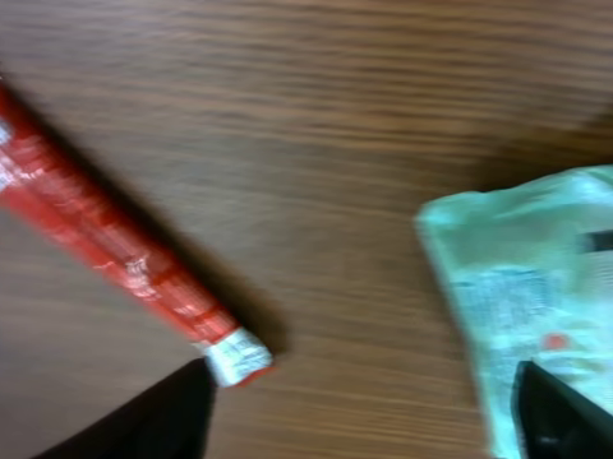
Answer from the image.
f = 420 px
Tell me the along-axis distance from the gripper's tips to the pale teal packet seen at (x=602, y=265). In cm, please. 2.7 centimetres
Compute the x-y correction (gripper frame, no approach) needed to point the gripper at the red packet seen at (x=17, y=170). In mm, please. left by 104 millimetres, up by 36 millimetres
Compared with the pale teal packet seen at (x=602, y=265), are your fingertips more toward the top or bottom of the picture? bottom
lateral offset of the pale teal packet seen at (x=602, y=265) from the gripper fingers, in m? right by 0.065 metres
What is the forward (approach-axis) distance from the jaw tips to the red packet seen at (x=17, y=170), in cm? 4.7 centimetres
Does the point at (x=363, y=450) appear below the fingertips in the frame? yes
